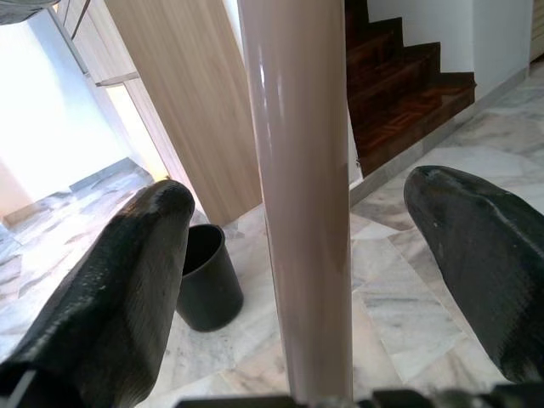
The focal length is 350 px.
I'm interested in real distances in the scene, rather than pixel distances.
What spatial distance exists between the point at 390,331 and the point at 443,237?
992mm

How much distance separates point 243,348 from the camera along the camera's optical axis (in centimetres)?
106.8

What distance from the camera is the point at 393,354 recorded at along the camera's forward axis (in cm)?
91.1

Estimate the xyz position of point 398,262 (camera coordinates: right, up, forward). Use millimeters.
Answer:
(432, -196, 1155)

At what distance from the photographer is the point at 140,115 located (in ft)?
5.603

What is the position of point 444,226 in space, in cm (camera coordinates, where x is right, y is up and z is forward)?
(4.2, -0.5, 8.3)

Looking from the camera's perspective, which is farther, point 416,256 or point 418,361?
point 416,256

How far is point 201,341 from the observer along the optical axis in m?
1.145

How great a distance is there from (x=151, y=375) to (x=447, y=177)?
0.088 metres

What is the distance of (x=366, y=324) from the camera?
1.003 m

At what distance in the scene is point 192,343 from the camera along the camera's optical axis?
1.146 m

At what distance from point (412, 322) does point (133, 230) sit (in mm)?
1049

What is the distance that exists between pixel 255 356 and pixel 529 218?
1072 mm

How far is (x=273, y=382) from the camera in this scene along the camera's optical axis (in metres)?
0.944

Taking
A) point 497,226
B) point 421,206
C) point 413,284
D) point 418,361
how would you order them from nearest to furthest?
point 497,226 → point 421,206 → point 418,361 → point 413,284

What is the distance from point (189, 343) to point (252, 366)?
0.856 feet

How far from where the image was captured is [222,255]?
1.106 metres

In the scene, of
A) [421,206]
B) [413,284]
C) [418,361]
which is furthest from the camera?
[413,284]

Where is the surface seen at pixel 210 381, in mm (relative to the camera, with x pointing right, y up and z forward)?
(-179, -522, 1007)

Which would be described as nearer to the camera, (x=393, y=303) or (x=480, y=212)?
(x=480, y=212)

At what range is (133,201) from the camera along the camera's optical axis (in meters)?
0.089

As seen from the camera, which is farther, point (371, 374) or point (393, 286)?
point (393, 286)

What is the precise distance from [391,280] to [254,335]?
0.474 meters
